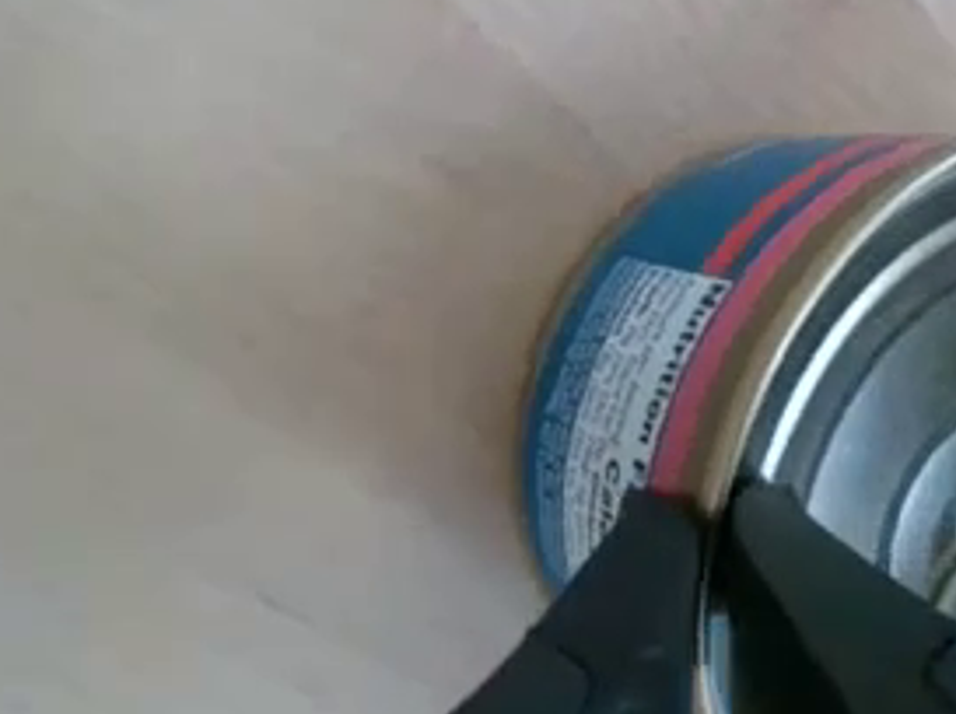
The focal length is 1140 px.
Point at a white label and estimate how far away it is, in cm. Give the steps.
Pixel: (656, 299)
Endpoints: (562, 529), (672, 272)
Apparent size = √((672 - 562)² + (529 - 272)²) = 280 px
Actual size ≈ 3.0 cm
Distance = focal length × actual size / apparent size = 1140 × 3.0 / 280 = 12.2 cm
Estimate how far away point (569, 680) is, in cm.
6.9
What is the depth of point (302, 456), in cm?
12.0
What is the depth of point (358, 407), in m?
0.122
